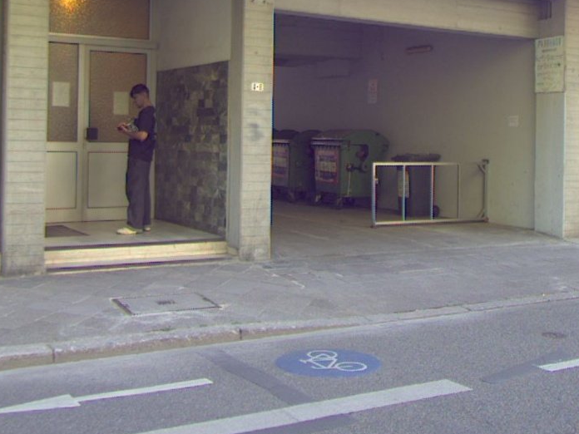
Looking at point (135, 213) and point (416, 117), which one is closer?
point (135, 213)

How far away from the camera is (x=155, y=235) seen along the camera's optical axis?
9.10 m

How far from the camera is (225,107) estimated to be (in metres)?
9.31

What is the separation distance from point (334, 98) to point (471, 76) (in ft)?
13.2

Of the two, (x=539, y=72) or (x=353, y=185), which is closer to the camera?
(x=539, y=72)

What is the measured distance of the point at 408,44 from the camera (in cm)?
1479

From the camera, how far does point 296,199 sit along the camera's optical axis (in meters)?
15.6

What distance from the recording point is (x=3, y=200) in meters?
7.90

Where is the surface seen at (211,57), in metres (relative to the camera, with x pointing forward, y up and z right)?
(9.46, 1.79, -0.91)

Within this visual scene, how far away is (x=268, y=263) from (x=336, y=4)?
345 centimetres

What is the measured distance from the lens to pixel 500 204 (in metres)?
13.2

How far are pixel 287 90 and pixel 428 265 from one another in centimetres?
1001

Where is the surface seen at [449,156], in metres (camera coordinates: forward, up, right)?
(13.18, 0.94, 2.57)

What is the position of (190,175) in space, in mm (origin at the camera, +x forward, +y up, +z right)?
(10147, 495, -1232)

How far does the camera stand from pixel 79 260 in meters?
8.38

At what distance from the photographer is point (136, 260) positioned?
28.3 feet

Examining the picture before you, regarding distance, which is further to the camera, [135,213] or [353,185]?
[353,185]

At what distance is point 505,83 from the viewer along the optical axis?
1287 cm

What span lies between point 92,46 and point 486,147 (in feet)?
21.2

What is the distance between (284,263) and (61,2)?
14.9 feet

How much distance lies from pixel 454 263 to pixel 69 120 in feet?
17.1

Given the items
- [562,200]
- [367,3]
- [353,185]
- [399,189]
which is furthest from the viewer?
[353,185]

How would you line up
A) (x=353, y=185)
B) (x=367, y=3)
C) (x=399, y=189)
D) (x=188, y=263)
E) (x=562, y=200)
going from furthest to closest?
(x=353, y=185) > (x=399, y=189) > (x=562, y=200) > (x=367, y=3) > (x=188, y=263)
